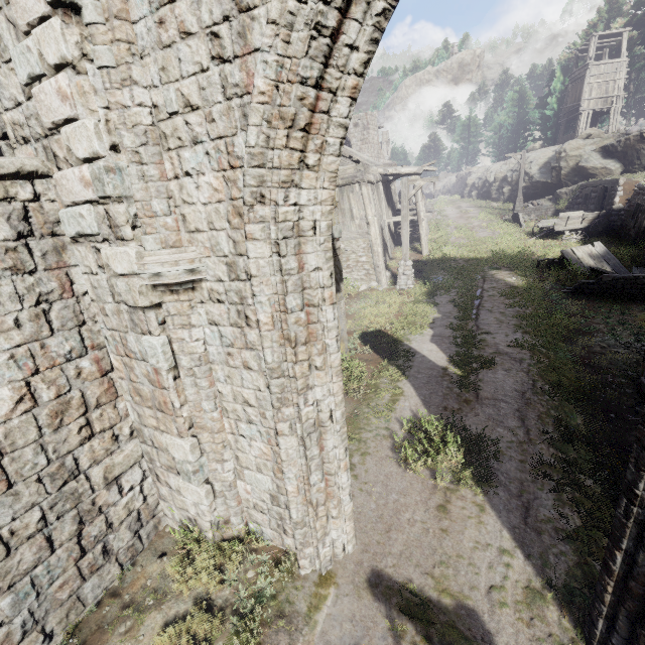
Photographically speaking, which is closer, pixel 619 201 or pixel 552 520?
pixel 552 520

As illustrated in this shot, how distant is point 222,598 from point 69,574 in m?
2.23

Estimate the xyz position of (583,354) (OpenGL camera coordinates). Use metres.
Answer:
(7.13, -0.87, -8.82)

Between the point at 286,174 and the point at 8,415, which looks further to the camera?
the point at 8,415

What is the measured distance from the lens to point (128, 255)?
3.86 m

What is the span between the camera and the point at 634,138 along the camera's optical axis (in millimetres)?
23469

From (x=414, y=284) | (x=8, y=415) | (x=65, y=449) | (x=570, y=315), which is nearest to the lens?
(x=8, y=415)

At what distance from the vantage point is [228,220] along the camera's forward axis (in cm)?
363

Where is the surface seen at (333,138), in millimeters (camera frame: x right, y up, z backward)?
(100, 1740, -3051)

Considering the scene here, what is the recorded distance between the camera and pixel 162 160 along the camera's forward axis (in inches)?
146

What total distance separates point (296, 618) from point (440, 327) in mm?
8914

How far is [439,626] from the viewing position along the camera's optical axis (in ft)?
13.6

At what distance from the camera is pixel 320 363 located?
389 cm

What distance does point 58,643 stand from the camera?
459 centimetres

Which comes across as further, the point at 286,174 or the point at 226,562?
the point at 226,562

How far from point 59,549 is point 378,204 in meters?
17.4

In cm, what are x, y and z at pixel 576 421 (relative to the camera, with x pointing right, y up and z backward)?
(536, -209, -679)

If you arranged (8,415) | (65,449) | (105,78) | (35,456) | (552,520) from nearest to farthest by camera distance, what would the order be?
1. (105,78)
2. (8,415)
3. (35,456)
4. (65,449)
5. (552,520)

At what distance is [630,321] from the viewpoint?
10016mm

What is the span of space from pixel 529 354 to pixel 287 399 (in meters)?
7.95

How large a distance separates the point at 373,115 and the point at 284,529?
122 ft

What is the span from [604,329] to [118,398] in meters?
12.8

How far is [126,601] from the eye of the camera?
16.5 ft
